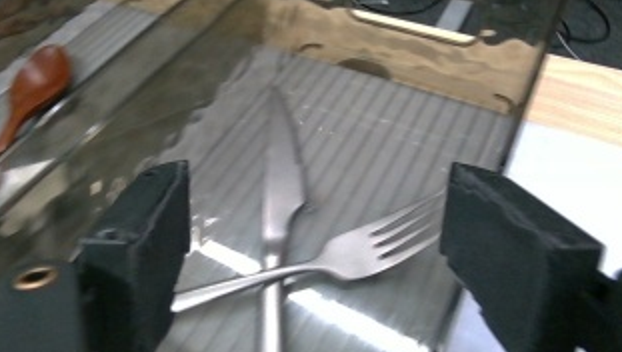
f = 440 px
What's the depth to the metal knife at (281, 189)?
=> 24.2 cm
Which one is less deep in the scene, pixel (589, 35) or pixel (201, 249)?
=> pixel (201, 249)
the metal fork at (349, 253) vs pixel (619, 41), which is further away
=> pixel (619, 41)
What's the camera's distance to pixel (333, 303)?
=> 20.5 cm
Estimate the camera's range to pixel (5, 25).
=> 28.6 cm
